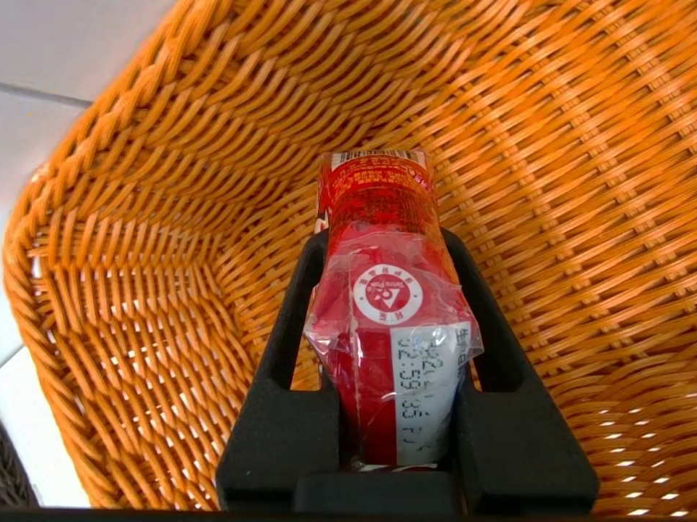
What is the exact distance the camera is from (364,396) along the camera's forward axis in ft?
0.258

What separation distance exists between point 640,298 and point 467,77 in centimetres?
10.5

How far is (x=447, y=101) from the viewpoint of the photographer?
19.5 cm

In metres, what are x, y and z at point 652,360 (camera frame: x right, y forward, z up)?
(0.106, 0.165, -0.035)

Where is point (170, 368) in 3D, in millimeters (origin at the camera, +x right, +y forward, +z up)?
(-80, 210, -49)

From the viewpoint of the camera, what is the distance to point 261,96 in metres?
0.176

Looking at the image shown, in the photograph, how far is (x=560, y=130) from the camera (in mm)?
176

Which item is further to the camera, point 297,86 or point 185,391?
point 185,391

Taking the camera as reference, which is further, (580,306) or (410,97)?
(410,97)

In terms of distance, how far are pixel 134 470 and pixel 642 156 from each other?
0.222 m

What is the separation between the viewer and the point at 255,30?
153 millimetres

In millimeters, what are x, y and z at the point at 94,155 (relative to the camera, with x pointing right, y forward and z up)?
(-93, 169, 39)

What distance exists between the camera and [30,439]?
36.6cm

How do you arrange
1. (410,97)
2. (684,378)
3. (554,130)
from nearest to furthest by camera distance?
(684,378), (554,130), (410,97)

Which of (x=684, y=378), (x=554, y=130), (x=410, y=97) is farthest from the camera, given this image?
(x=410, y=97)

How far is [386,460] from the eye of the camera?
8.3 centimetres

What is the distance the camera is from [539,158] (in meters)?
0.180

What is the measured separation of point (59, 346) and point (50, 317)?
13 millimetres

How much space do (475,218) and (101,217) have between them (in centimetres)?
15.4

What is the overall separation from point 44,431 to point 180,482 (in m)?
0.243

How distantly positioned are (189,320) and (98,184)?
0.254 feet

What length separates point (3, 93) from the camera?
0.463ft

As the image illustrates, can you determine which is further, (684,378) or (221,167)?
(221,167)
